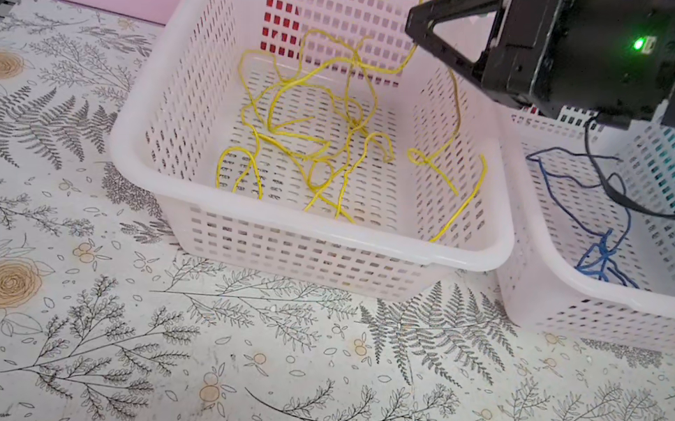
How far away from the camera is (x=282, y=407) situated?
12.12 inches

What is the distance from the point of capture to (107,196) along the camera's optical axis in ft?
1.28

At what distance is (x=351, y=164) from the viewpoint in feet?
1.59

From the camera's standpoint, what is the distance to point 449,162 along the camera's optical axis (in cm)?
42.6

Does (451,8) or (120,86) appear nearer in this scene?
(451,8)

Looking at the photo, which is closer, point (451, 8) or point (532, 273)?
point (451, 8)

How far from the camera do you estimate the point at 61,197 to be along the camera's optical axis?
1.239ft

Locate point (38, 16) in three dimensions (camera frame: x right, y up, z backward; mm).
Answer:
(-315, 186, -524)

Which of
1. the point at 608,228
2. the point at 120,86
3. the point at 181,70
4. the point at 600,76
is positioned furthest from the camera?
the point at 608,228

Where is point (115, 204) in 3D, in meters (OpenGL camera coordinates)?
(-0.182, 0.002, -0.386)

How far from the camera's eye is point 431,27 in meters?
0.32

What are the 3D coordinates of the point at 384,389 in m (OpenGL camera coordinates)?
(0.035, -0.126, -0.335)

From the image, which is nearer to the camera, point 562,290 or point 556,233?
point 562,290

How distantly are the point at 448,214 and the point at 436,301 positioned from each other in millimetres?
72

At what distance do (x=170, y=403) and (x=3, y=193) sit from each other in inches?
8.36

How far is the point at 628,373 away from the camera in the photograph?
406mm

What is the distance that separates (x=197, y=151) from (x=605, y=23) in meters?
0.30

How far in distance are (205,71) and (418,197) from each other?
21.9 cm

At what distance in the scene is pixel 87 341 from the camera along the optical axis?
306 millimetres

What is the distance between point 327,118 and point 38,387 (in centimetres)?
35.8

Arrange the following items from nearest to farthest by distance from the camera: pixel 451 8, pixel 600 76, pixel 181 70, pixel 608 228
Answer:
pixel 600 76 → pixel 451 8 → pixel 181 70 → pixel 608 228

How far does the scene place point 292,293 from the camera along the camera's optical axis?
0.37m

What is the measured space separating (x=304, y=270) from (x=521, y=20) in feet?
0.68
